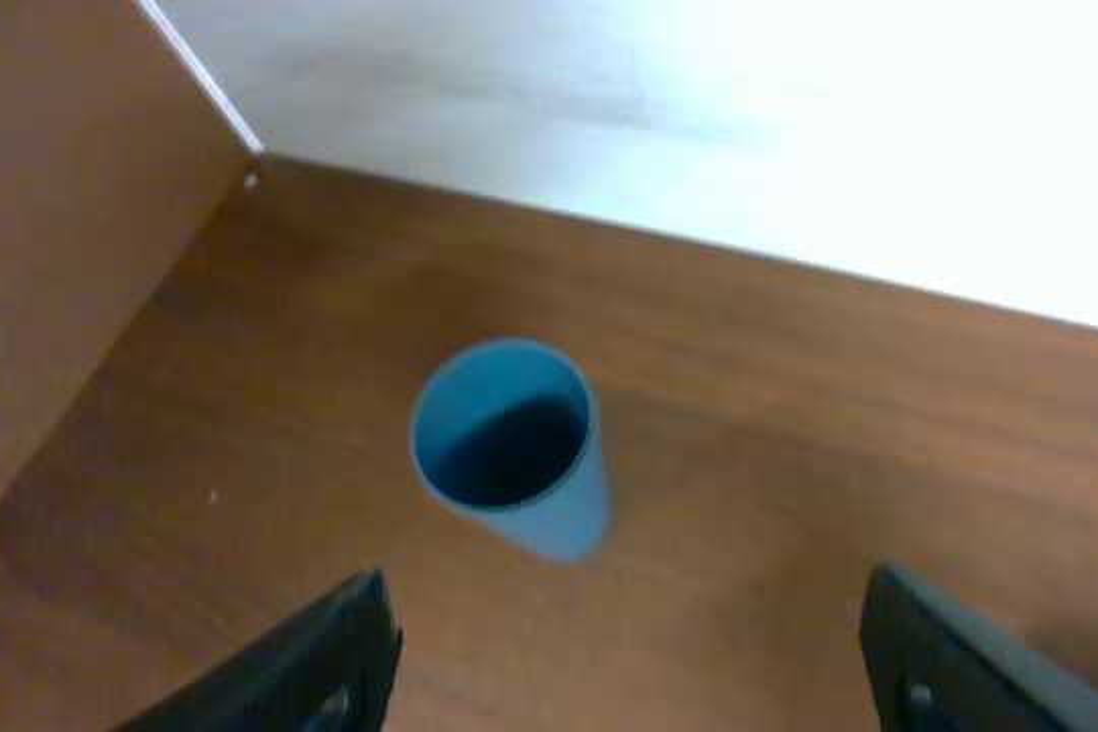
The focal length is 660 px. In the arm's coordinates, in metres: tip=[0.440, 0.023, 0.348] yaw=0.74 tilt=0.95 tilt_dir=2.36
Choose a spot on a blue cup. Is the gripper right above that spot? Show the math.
Blue cup: at (505, 413)
Going straight down, the gripper lands at: (676, 694)
Gap right in the image ≈ -0.095 m
Gap up in the image ≈ 0.146 m
Image right, in the arm's axes = (cos(yaw), sin(yaw)) = (cos(0.74), sin(0.74)) = (0.738, 0.674)
Image up, in the arm's axes = (-sin(yaw), cos(yaw)) = (-0.674, 0.738)
Move = gap right * image right + gap up * image up = -0.095 * (0.738, 0.674) + 0.146 * (-0.674, 0.738) = (-0.169, 0.044) m
Target = tip + move = (0.440, 0.023) + (-0.169, 0.044) = (0.271, 0.067) m
Length of the move = sqrt((-0.169)^2 + 0.044^2) = 0.175 m
Lined up (within 0.02 m)? 0.175 >= 0.02, so no
